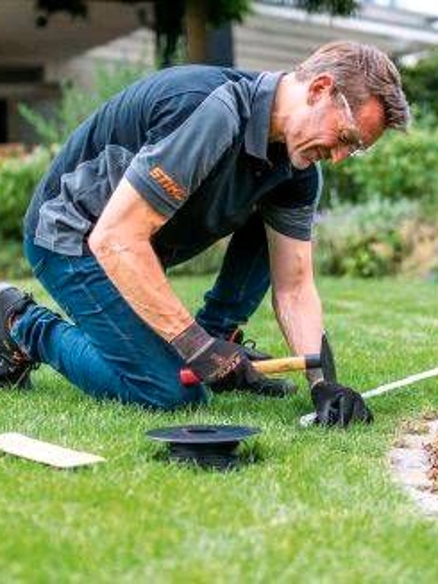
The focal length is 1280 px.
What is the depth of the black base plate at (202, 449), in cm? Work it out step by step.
Edge pixels: (147, 431), (258, 431)
Actual span ≈ 29.1 cm
Span in pixels = 258 − 147 = 111 px
Depth = focal length × actual span / span in pixels = 1280 × 29.1 / 111 = 335.6 cm
